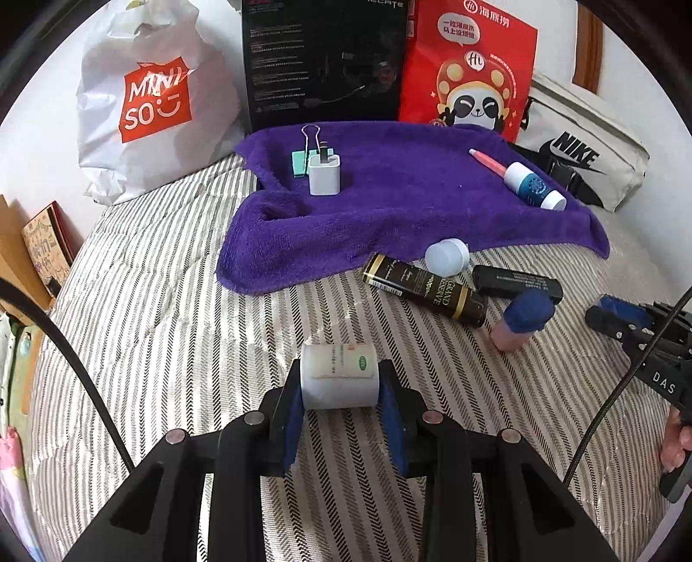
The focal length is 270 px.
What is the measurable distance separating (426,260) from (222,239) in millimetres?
151

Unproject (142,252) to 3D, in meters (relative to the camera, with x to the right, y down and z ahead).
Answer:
(-0.175, -0.042, 0.183)

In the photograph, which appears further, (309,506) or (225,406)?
(225,406)

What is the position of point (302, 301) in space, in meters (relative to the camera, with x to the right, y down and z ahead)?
(-0.023, 0.001, 0.153)

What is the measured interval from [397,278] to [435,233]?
0.04 m

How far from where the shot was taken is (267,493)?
0.09 metres

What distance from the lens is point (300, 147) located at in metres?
0.26

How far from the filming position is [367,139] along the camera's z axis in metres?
0.28

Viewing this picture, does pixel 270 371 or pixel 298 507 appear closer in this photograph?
pixel 298 507

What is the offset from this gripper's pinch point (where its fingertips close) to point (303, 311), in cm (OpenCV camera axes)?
(-2.1, -2.8, 1.8)

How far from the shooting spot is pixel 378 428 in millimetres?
110

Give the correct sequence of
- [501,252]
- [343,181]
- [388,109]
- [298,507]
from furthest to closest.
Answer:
[388,109] > [343,181] > [501,252] > [298,507]

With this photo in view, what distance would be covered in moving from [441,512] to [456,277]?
150 millimetres

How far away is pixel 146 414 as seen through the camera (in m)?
0.10

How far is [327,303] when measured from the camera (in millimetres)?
152

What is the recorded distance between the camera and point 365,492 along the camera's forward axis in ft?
0.30

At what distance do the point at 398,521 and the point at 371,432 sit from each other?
0.149 feet

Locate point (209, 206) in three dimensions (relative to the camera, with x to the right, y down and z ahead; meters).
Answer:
(-0.126, -0.089, 0.220)

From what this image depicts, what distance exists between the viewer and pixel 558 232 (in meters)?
0.19

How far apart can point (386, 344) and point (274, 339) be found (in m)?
0.06

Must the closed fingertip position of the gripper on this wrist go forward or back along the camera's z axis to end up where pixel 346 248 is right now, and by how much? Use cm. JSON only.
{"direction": "forward", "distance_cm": 2.4}

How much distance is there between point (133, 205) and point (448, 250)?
343 mm

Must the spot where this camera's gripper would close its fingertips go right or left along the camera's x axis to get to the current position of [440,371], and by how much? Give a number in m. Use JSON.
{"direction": "right", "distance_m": 0.051}

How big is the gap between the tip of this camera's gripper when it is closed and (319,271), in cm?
6.1

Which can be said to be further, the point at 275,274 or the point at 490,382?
the point at 275,274

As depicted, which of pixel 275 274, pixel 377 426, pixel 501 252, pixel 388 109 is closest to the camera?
pixel 377 426

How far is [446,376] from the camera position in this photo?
0.12 m
